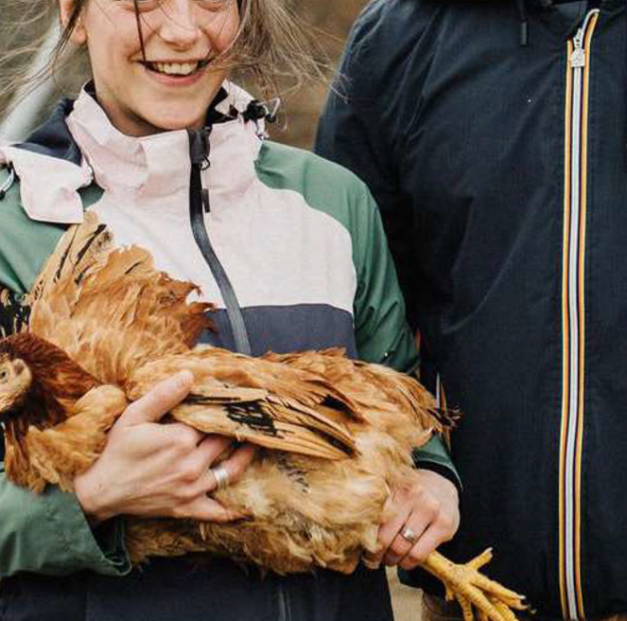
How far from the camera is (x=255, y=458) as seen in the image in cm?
202

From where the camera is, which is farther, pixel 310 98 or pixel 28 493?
pixel 310 98

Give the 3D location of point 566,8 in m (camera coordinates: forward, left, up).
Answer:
(2.41, -0.38, 0.45)

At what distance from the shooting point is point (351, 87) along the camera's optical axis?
8.50 ft

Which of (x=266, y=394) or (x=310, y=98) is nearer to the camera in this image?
(x=266, y=394)

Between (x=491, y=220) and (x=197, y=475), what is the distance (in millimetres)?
685

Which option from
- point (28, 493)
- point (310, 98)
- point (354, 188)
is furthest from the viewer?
point (310, 98)

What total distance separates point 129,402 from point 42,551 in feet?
0.71

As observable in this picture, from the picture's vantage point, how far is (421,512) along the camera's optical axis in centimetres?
213

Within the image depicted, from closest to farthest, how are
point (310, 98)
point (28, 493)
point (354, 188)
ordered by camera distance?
point (28, 493), point (354, 188), point (310, 98)

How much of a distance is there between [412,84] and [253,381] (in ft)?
2.33

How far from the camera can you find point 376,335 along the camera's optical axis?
230 cm

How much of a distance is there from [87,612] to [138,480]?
19 centimetres

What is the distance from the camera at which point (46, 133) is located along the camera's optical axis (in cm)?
220

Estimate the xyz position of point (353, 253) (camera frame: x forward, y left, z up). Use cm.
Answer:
(227, -6, 8)

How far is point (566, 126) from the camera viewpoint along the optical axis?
235cm

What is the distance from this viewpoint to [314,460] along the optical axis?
6.64ft

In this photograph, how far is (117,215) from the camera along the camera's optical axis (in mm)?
2129

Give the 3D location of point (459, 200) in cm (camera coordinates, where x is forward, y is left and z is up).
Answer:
(241, -22, 17)

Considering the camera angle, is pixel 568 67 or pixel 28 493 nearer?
pixel 28 493

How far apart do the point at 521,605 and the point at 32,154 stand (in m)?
0.91

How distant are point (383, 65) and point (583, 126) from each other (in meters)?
0.37

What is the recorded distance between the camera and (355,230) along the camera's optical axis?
7.45ft
